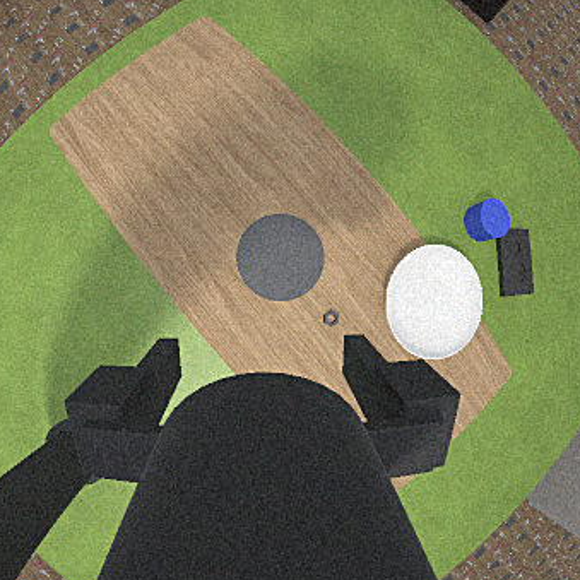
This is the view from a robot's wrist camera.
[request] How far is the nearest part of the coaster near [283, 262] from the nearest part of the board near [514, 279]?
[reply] 25.5 cm
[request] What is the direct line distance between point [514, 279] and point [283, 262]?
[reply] 32.6 cm
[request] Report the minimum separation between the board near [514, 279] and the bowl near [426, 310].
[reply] 6.2 cm
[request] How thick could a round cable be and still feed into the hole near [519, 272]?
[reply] 2.8 cm
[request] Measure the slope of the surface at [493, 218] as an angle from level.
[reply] 0 degrees
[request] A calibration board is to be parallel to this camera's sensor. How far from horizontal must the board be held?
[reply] 7 degrees
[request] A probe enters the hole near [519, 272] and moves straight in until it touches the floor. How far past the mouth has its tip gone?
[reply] 0.3 cm
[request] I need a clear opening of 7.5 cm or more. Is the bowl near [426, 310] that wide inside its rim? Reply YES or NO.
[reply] YES
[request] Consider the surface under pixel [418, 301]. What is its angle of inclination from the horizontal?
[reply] 0 degrees
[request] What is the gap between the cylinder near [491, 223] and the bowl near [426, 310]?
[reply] 4.6 cm
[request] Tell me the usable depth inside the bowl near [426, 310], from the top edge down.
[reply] 3.0 cm
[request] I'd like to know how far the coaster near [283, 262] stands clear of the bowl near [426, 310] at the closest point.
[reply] 7.7 cm
